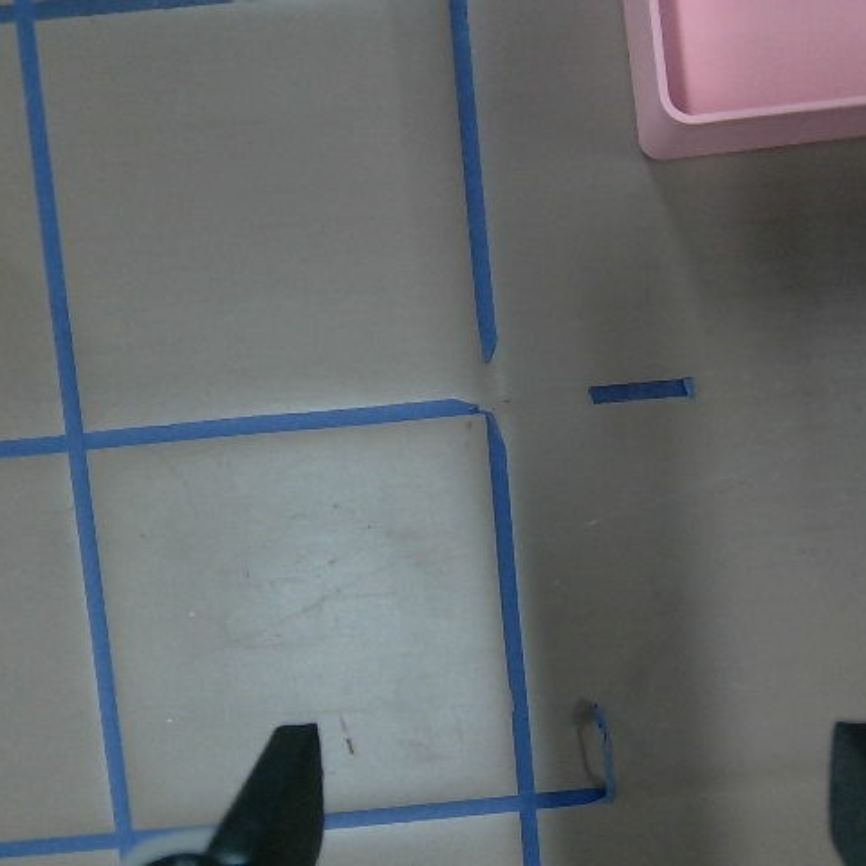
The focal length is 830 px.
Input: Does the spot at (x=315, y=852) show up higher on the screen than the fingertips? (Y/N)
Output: N.
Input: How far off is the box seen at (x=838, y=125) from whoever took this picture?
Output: 41.9 cm or so.
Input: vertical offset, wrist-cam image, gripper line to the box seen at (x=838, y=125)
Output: Roughly 18.5 cm up.
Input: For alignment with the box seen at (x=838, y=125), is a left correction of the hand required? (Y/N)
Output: N
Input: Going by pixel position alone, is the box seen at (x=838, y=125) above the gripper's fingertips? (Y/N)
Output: Y.
